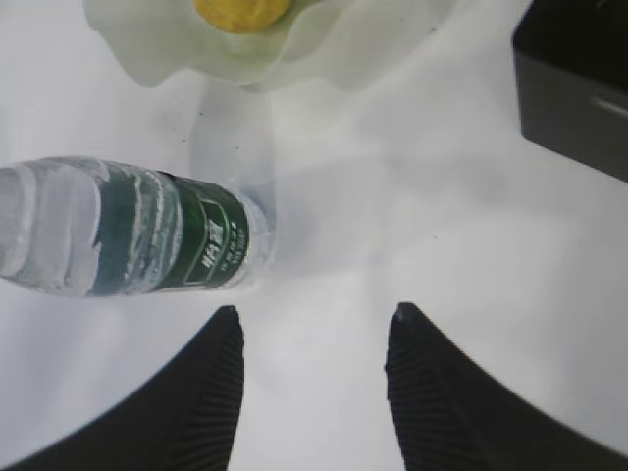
Input: How much approach distance remains between the fingertips and the bottle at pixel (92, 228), in mm? No need to be exact.
Output: 62 millimetres
Input: does the gripper need to shift left to line up with the bottle
Output: yep
